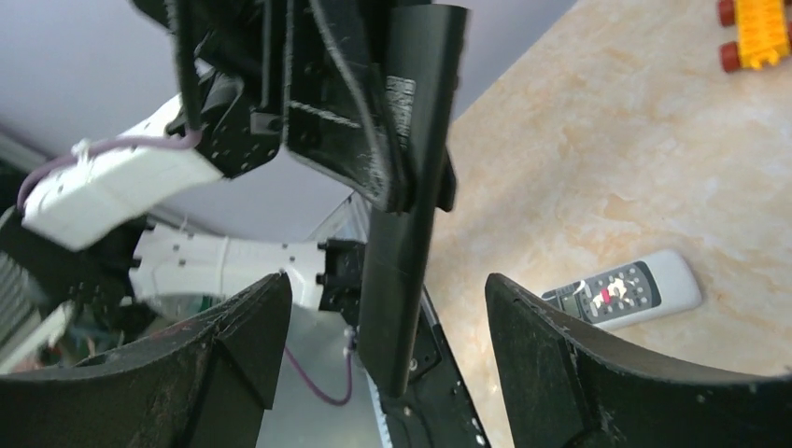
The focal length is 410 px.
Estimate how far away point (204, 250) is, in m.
0.42
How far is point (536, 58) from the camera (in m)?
0.61
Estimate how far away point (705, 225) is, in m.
0.35
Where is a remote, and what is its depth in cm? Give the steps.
Pixel: (642, 291)
Opposite edges: (612, 269), (630, 323)
Size in pixels = √((630 - 612)² + (323 - 269)²) = 57 px
Physical size ≈ 5.1 cm
Distance = focal length · physical size / size in pixels = 410 · 5.1 / 57 = 36.7 cm
